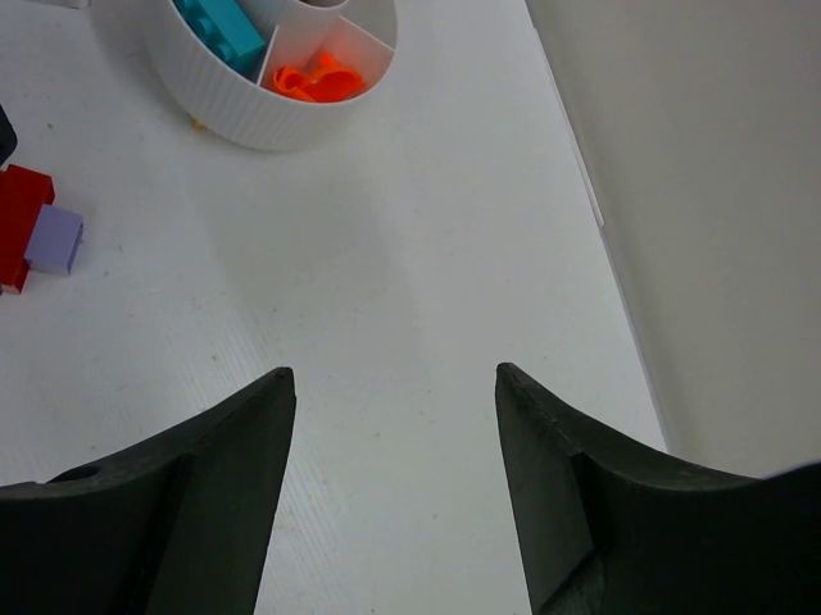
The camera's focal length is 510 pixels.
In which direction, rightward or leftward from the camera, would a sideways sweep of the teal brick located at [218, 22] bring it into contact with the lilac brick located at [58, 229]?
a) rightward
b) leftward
b) leftward
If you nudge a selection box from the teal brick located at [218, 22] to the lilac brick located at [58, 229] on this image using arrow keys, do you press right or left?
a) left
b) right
a) left
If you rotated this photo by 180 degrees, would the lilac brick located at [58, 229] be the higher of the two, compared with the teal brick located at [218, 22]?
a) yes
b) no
a) yes
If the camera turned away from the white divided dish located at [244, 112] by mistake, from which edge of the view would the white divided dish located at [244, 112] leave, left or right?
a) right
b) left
b) left
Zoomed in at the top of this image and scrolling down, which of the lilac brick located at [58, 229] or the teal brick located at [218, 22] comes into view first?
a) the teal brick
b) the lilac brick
a) the teal brick
